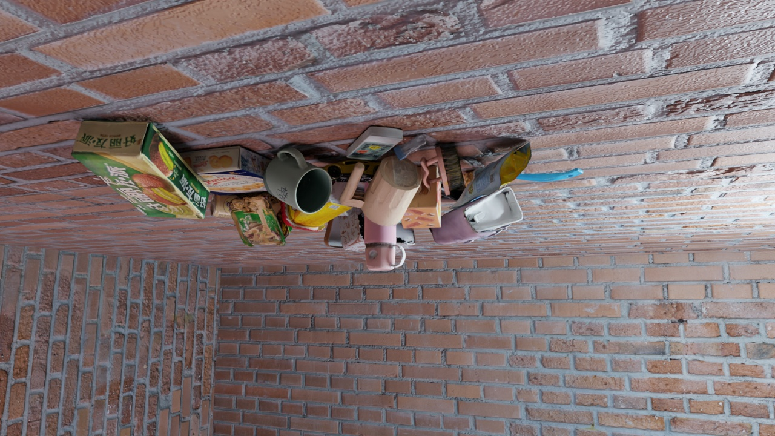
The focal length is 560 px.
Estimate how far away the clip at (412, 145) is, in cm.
89.3
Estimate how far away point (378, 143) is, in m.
0.901
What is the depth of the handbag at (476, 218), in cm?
130.9
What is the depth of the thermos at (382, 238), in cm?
113.6
